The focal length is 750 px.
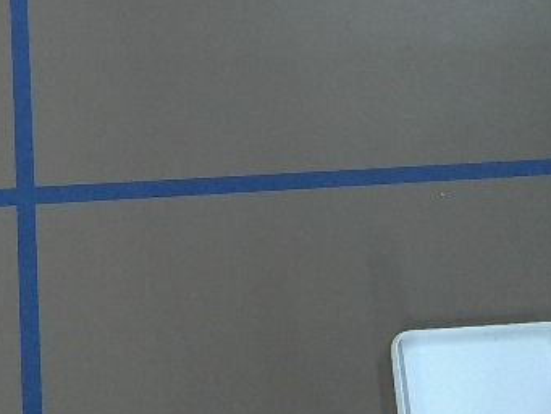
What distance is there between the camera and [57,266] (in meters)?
0.40

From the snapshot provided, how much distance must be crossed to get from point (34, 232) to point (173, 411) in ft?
0.40

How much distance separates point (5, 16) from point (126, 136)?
10.2 cm

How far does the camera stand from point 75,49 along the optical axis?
43.1cm

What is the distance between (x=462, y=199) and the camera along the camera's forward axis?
0.47 m

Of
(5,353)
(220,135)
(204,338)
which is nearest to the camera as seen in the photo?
(5,353)

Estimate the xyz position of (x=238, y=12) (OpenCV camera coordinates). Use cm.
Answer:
(-2.3, -12.0, 46.0)

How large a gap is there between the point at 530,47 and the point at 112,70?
0.27 meters

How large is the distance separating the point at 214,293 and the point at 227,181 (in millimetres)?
65

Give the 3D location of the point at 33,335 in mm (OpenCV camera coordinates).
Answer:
(-129, 69, 393)

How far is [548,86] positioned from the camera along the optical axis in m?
0.50

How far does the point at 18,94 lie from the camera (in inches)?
16.45

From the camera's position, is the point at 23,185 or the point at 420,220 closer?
the point at 23,185

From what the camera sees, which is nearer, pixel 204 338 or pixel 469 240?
pixel 204 338

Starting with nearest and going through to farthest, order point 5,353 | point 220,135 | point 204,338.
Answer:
point 5,353, point 204,338, point 220,135

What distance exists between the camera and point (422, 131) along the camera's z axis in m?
0.47

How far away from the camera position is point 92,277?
0.41 m

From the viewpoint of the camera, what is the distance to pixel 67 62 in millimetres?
428

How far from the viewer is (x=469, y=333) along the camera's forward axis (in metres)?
0.45

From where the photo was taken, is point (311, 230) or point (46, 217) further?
point (311, 230)

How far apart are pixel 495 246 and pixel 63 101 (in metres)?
0.27

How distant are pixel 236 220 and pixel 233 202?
11 mm

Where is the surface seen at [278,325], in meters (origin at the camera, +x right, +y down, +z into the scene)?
(0.001, 0.066, 0.425)
